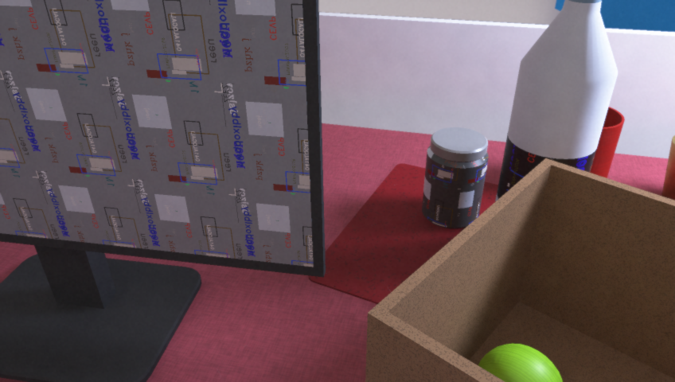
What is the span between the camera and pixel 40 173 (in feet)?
1.52

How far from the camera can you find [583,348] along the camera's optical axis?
51.7 centimetres

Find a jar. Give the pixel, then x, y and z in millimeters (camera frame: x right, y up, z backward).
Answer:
(454,177), at (140, 17, -640)

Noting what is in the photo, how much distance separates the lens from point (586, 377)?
48.8 centimetres

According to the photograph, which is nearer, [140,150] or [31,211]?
[140,150]

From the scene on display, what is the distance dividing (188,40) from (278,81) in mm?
69

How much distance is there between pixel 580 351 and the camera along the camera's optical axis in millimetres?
514

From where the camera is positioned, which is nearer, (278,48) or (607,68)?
(278,48)

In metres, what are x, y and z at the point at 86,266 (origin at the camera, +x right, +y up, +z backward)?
(-0.248, -0.074, -0.530)

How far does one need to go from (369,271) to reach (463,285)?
0.21 m

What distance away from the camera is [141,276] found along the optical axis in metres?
0.60

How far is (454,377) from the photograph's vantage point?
298 mm

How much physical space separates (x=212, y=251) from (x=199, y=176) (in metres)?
0.08

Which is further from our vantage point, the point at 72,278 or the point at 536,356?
the point at 72,278

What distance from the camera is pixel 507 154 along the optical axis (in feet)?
1.85

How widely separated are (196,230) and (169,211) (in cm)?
2.8

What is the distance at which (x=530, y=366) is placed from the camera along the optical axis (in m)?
0.41

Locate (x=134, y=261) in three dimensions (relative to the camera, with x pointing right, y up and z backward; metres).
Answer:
(-0.236, -0.082, -0.625)
